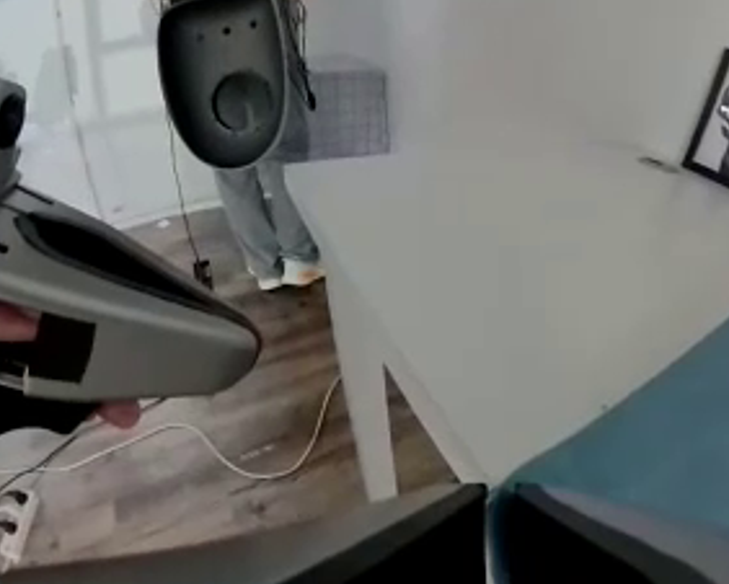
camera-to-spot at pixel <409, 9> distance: 120.7 cm
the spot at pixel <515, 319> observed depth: 19.5 cm
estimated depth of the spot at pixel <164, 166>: 243.0 cm
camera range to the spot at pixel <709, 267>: 22.6 cm
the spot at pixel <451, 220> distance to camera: 29.0 cm
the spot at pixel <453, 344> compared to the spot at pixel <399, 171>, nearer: the spot at pixel <453, 344>
